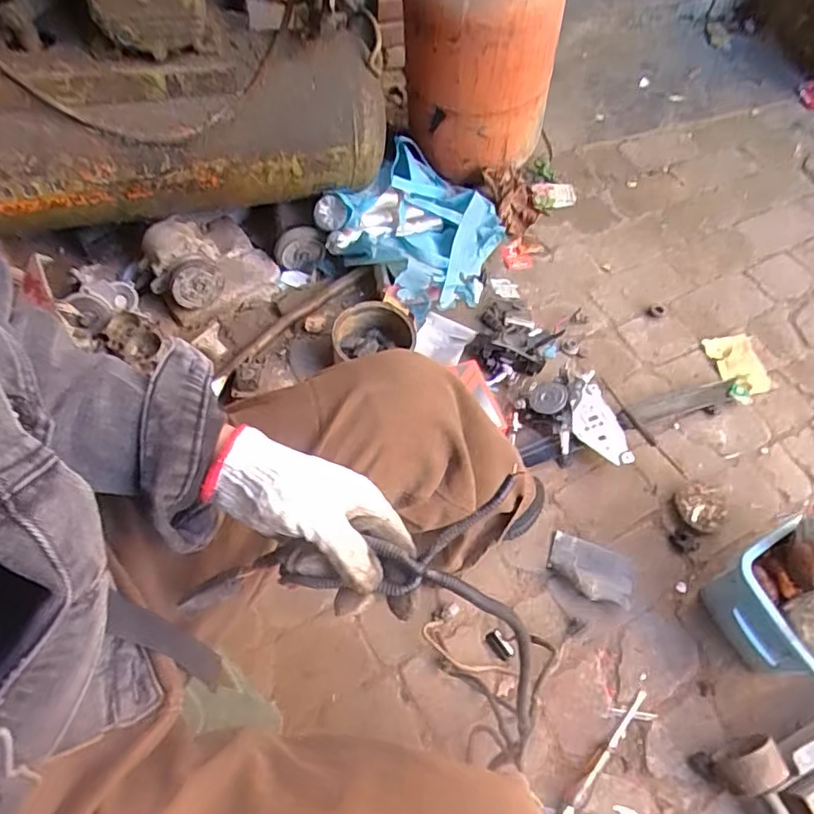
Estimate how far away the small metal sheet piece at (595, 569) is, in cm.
93.1
